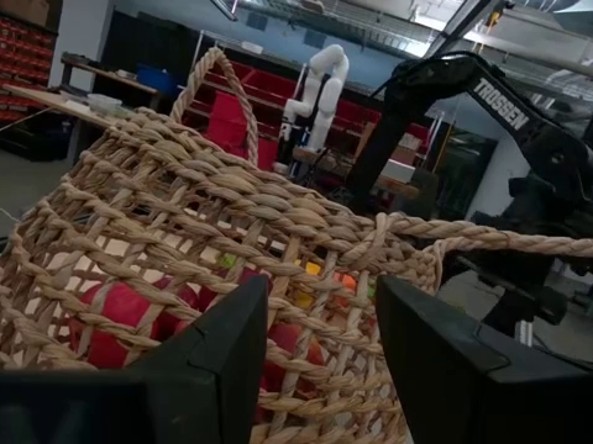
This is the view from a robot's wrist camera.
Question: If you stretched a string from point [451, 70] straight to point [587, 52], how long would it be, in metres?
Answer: About 4.385 metres, straight-line.

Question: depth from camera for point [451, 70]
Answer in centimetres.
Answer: Point [451, 70] sits about 58.2 centimetres away.

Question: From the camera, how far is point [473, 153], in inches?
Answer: The depth is 173.9 inches.

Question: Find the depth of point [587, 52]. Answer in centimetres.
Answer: About 384.7 centimetres from the camera.

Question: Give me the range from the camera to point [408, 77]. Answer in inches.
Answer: The depth is 24.6 inches.

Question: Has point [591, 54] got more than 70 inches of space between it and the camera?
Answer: Yes.

